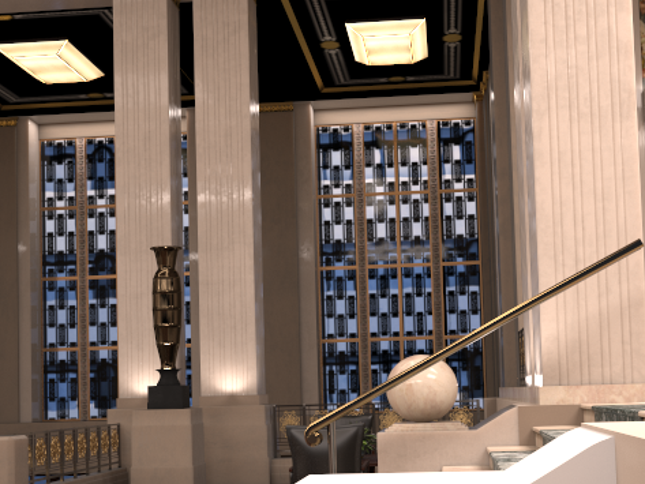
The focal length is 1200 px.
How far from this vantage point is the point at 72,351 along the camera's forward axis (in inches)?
885

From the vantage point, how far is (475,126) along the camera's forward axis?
22208 mm

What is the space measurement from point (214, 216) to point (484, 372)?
8.36 m

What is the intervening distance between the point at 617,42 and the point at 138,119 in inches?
324

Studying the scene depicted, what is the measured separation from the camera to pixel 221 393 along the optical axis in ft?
48.2

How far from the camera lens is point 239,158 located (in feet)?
49.3

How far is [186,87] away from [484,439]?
14.4 meters

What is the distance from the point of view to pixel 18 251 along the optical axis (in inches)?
875

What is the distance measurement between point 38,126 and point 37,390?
5.04 meters

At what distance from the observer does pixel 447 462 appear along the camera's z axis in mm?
7969

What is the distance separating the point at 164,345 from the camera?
1344 centimetres

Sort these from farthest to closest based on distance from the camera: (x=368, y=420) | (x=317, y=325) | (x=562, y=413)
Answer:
(x=317, y=325) > (x=368, y=420) > (x=562, y=413)

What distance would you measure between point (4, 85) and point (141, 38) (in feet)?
20.6

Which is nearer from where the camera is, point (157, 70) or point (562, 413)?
point (562, 413)

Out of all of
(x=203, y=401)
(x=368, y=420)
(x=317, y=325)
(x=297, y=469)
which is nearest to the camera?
(x=297, y=469)

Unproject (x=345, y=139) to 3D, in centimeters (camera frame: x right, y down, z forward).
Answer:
(43, -189, 2243)

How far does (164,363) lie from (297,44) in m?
6.82

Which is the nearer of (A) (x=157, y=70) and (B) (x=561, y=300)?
(B) (x=561, y=300)

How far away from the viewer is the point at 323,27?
18082 millimetres

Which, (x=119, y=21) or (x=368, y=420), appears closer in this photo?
(x=368, y=420)

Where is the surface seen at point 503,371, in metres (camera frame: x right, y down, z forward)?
(2.20, 1.57, 14.49)

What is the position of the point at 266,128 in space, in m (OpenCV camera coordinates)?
(-1.02, -2.04, 21.94)

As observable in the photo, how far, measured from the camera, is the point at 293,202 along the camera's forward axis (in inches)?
855
